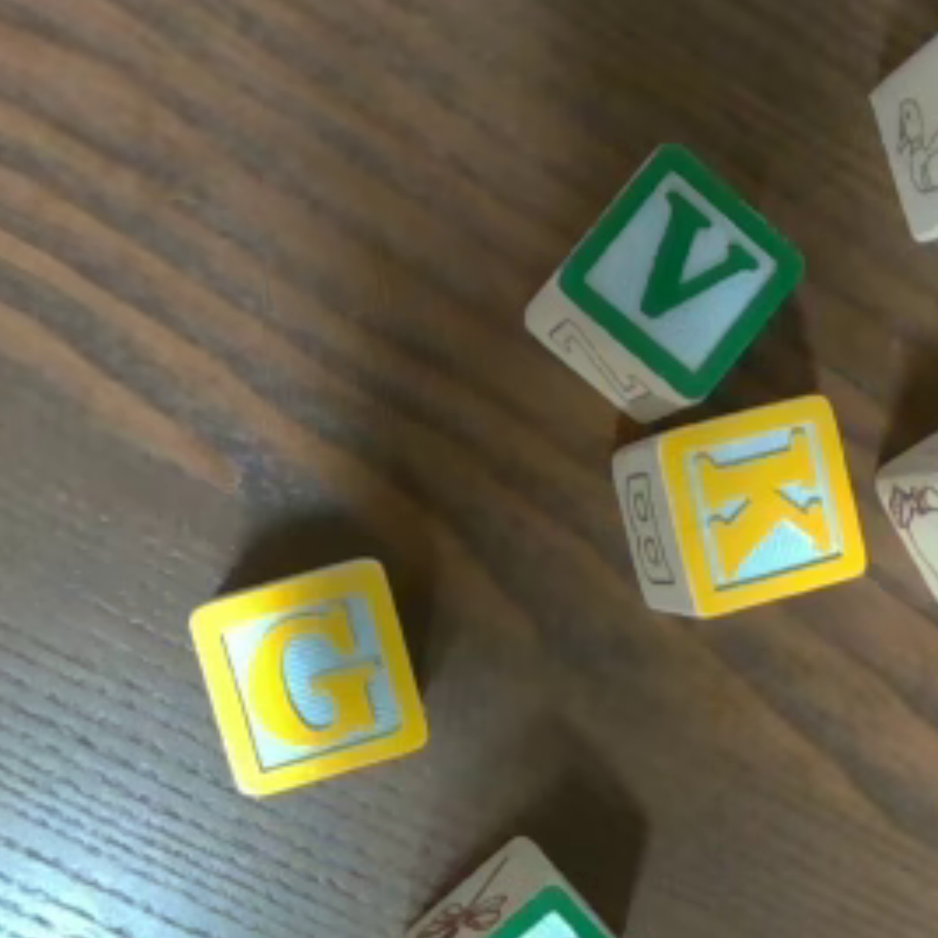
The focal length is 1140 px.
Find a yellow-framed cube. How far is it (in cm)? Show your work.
Location: (302, 652)
Endpoints: (282, 583), (337, 775)
Apparent size = √((337 − 282)² + (775 − 583)²) = 200 px
Physical size ≈ 3.0 cm
Distance = focal length × physical size / apparent size = 1140 × 3.0 / 200 = 17.1 cm
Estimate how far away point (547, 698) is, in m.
0.208
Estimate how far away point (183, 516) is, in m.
0.197
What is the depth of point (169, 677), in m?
0.198
